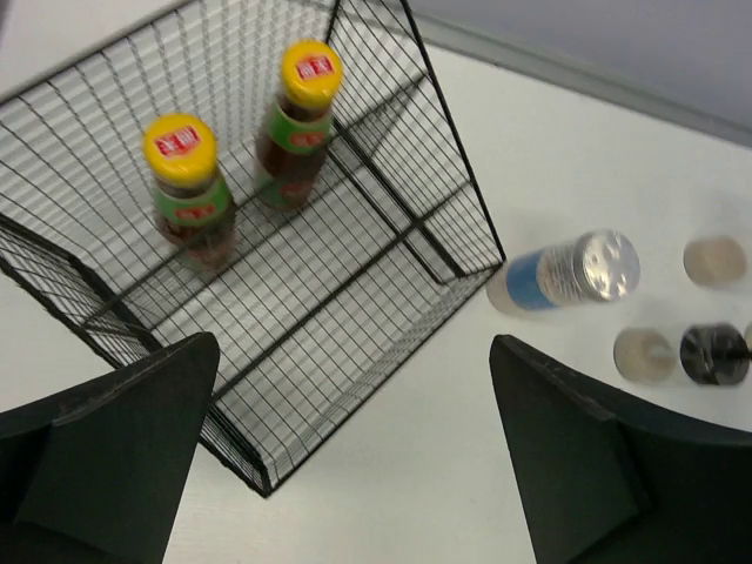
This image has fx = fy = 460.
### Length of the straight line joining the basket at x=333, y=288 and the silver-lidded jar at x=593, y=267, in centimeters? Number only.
23.1

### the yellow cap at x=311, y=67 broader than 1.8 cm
Yes

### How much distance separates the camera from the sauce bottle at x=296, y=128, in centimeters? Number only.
26.7

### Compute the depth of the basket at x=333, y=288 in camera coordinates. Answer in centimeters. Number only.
44.9

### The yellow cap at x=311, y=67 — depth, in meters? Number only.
0.234

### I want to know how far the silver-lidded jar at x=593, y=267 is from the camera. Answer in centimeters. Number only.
35.7

